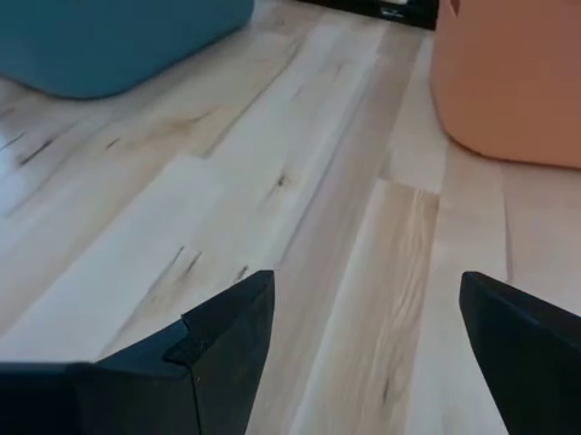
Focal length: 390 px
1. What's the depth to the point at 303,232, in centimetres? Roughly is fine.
Approx. 23 cm.
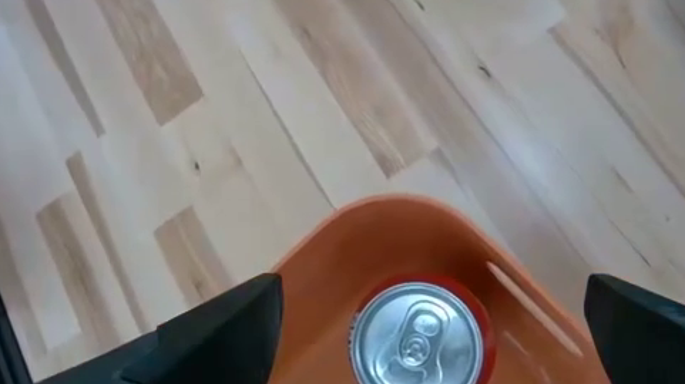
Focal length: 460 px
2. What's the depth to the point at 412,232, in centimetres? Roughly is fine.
Approx. 24 cm.
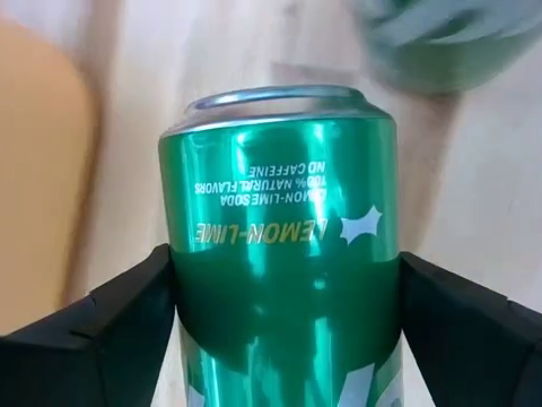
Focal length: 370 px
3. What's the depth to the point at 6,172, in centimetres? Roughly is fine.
Approx. 15 cm.
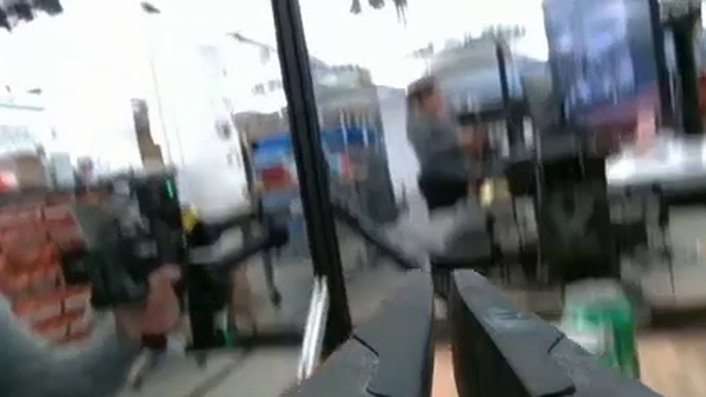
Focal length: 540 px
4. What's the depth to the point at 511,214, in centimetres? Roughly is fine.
Approx. 60 cm.
